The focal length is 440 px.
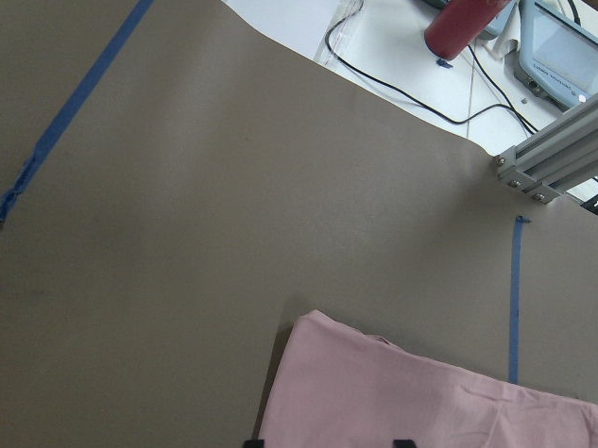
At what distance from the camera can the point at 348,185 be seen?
0.379 meters

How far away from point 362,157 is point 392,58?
30.3 cm

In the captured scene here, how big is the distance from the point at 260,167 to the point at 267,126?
0.041 m

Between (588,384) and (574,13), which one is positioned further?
(574,13)

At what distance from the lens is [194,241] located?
308 millimetres

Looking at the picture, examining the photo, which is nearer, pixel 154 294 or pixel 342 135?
pixel 154 294

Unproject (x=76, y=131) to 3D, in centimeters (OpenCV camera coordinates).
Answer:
(-15.4, -6.4, 30.5)

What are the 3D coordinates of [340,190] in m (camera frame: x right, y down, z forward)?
(0.035, -0.028, 0.373)

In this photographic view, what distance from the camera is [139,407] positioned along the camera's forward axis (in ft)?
0.841

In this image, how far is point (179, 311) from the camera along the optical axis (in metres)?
0.286

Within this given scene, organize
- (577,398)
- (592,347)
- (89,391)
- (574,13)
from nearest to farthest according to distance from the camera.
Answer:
(89,391) < (577,398) < (592,347) < (574,13)

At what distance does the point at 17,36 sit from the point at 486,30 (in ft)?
2.177

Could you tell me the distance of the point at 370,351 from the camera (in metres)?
0.326

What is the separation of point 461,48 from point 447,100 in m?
0.093

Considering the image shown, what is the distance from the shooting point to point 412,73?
2.082 feet

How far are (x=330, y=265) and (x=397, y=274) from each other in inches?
2.41

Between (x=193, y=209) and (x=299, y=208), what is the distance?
3.29 inches

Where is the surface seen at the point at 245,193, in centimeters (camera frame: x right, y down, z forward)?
(-4.1, -2.3, 33.7)

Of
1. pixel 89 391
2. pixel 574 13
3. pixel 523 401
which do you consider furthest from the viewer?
pixel 574 13

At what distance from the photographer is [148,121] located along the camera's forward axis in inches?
12.96

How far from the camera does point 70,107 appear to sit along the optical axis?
1.017 feet

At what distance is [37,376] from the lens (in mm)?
243

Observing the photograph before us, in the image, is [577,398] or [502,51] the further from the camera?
[502,51]
